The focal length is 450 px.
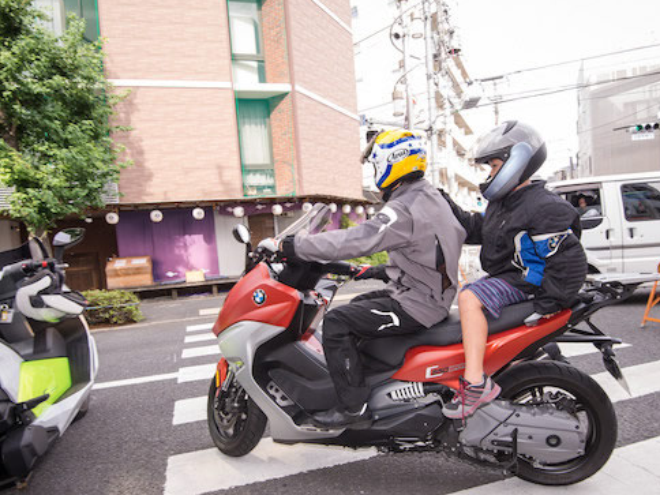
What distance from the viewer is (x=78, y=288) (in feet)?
53.3

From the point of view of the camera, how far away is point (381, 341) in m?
2.52

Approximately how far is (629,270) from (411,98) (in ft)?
30.3

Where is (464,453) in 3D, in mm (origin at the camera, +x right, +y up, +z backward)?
(728, -1116, -2343)

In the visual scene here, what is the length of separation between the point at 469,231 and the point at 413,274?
2.37ft

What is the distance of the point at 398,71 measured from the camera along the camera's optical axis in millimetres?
27613

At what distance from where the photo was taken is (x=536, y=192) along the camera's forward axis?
2543 millimetres

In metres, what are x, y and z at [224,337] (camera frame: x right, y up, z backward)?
(-0.64, -0.55, -2.74)

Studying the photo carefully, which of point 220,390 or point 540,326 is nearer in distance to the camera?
point 540,326

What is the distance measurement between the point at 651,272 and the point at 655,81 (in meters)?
55.9

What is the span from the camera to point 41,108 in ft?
35.5

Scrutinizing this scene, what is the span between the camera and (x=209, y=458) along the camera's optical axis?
3.06 meters

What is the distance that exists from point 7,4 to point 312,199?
1016 cm

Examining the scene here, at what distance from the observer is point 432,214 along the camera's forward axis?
2.50m

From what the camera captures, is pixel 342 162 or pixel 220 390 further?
pixel 342 162

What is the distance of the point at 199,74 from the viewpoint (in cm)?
1568

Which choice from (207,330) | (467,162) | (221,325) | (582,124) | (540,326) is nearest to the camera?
(540,326)

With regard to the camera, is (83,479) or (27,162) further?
(27,162)

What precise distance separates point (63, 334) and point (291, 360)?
2.21 m

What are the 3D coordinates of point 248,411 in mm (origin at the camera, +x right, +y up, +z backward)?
(-538, -1092, -2941)

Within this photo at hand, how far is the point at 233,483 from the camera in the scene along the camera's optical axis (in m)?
2.72

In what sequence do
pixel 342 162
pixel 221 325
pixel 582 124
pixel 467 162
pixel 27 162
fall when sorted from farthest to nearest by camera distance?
pixel 582 124
pixel 467 162
pixel 342 162
pixel 27 162
pixel 221 325

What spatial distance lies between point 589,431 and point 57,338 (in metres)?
3.78
